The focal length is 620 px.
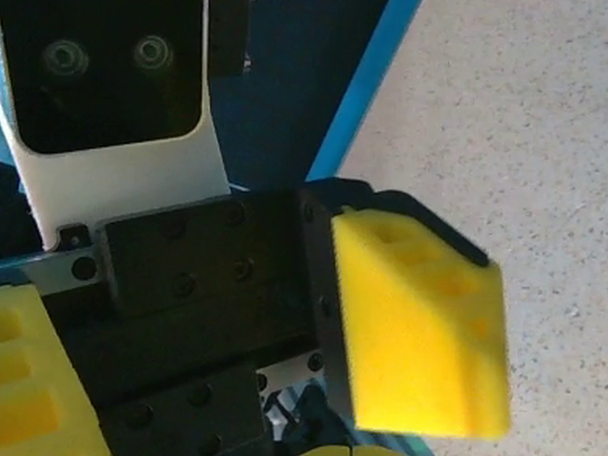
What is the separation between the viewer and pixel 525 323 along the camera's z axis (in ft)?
1.276

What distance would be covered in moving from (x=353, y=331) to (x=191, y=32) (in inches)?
3.19

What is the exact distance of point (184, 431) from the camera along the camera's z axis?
6.23 inches

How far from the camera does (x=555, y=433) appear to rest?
348 millimetres

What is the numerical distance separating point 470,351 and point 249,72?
595 millimetres

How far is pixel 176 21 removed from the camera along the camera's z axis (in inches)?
5.56

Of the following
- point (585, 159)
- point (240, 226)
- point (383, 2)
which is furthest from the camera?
point (383, 2)

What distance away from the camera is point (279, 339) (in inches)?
6.82

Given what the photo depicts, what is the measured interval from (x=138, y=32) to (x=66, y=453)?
0.092 m

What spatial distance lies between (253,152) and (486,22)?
299 mm

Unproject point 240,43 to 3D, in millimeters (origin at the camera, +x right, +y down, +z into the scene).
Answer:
(-15, -45, 152)

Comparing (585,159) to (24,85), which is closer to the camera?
(24,85)

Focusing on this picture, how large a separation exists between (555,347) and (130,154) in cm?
30.3

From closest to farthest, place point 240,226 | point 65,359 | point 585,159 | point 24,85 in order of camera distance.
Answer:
point 65,359
point 24,85
point 240,226
point 585,159

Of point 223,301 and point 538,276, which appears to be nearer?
point 223,301

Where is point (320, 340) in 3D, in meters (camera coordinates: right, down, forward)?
(0.005, 0.032, 0.173)

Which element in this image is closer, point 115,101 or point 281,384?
point 115,101

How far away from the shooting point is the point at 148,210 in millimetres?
160

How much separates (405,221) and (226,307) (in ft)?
0.171

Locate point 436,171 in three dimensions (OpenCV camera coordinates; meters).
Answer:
(0.112, -0.047, 0.514)

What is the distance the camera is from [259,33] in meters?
0.657

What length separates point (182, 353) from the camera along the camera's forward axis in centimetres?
15.9

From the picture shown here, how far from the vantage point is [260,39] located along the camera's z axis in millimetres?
660
